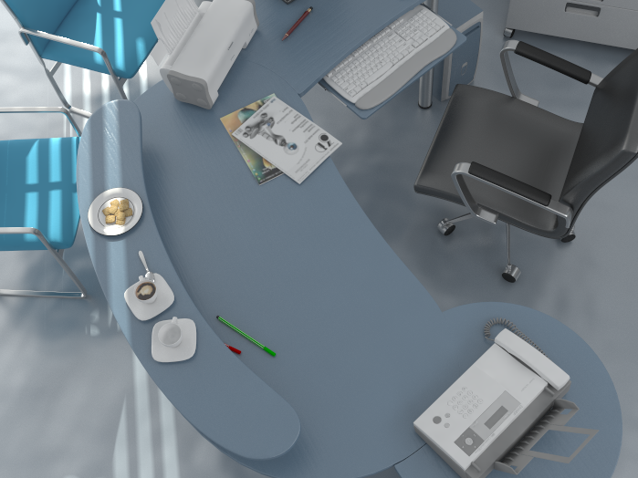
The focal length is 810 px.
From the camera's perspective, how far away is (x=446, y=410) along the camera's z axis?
2071 millimetres

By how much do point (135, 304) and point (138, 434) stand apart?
0.95 m

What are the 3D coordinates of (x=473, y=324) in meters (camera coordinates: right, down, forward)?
(0.43, 0.24, 2.24)

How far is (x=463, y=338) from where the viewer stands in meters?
2.23

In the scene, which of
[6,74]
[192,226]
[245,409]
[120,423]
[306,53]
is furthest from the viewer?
[6,74]

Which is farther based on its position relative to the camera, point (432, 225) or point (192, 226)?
point (432, 225)

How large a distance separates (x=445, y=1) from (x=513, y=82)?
0.53 metres

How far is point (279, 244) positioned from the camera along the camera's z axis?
7.91ft

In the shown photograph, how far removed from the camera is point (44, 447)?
2.95m

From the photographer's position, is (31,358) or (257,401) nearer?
(257,401)

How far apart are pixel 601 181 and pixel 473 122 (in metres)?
0.65

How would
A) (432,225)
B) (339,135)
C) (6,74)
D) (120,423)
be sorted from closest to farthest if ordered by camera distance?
(120,423) < (432,225) < (339,135) < (6,74)

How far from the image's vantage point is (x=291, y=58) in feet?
9.02

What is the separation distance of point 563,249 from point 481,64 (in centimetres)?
98

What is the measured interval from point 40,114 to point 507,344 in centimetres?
251

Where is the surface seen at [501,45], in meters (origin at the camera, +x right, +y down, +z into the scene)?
(0.83, -0.88, 3.68)

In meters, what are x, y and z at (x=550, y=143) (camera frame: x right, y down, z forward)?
(0.84, -0.35, 2.92)

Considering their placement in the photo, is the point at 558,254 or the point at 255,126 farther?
the point at 558,254

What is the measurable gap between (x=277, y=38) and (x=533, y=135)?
3.23 feet

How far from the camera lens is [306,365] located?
87.6 inches

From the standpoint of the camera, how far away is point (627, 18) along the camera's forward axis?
3.40 metres

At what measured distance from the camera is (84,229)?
232cm

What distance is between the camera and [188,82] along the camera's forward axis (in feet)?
8.42
